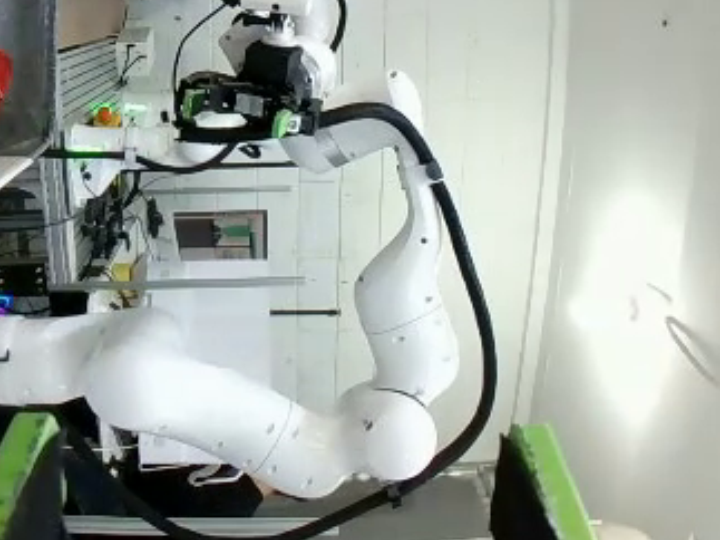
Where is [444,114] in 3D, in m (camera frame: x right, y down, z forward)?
(0.426, -0.751, 3.907)

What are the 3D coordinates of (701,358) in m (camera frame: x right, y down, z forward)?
(1.250, 0.322, 2.770)

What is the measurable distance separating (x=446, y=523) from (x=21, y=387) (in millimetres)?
3296

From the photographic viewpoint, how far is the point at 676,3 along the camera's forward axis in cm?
284.9

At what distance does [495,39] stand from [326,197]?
3.732 ft

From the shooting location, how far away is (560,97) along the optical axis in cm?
394.5

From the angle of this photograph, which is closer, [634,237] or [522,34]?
[634,237]

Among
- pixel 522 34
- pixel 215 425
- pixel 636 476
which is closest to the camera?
pixel 215 425

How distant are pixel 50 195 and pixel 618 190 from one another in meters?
2.462

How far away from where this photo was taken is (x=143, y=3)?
10.559ft

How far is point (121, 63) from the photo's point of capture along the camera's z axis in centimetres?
262.9

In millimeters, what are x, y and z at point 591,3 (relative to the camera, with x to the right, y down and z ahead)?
(1105, -1208, 3524)

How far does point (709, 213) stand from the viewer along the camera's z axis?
2.745 meters

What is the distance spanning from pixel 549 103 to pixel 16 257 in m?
2.783

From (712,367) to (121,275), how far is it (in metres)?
2.037

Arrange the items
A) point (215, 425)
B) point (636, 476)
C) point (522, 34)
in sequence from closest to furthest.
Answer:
point (215, 425), point (636, 476), point (522, 34)

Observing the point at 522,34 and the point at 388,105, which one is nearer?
the point at 388,105

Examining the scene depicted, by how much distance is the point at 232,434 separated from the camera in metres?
0.887

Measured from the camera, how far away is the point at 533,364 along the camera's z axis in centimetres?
443.2

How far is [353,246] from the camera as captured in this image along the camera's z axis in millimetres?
3997

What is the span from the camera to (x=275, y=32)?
87.2 centimetres

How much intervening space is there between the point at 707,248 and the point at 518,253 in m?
1.516
